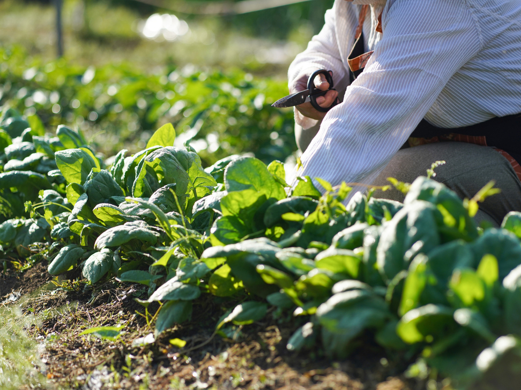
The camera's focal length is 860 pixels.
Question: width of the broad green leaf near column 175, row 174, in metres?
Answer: I'd put it at 0.128 metres.

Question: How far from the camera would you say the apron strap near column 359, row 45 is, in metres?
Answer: The camera is 2.130 metres from the apron strap near column 359, row 45.

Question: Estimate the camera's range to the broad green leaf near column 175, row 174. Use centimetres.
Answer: That's 182.5 centimetres.

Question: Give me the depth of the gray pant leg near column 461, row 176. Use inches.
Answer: Around 79.1 inches.

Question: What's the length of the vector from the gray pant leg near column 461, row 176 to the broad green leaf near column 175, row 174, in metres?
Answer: Approximately 0.660 metres.

